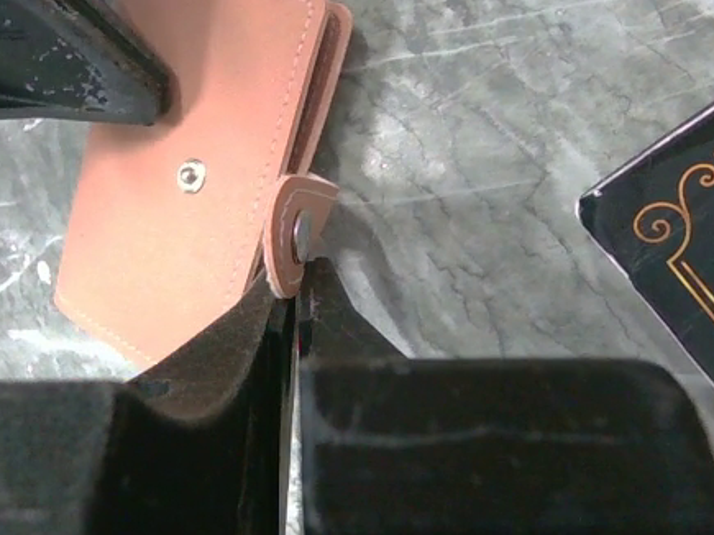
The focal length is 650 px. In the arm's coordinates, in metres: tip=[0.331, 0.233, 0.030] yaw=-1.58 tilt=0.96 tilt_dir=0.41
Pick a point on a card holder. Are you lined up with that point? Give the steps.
Card holder: pixel (189, 201)
Spot straight below the gripper: (354, 251)
Offset right in the image ~ -0.037 m
Offset up in the image ~ 0.013 m
Image right, in the arm's axes = (cos(yaw), sin(yaw)) = (cos(-1.58), sin(-1.58)) = (-0.009, -1.000)
Image up, in the arm's axes = (-sin(yaw), cos(yaw)) = (1.000, -0.009)
Move = offset right * image right + offset up * image up = -0.037 * (-0.009, -1.000) + 0.013 * (1.000, -0.009) = (0.013, 0.037) m
Goal = tip + move = (0.331, 0.233) + (0.013, 0.037) = (0.344, 0.270) m
Distance to move = sqrt(0.013**2 + 0.037**2) = 0.039 m
Lined up (within 0.02 m)? 0.039 >= 0.02, so no
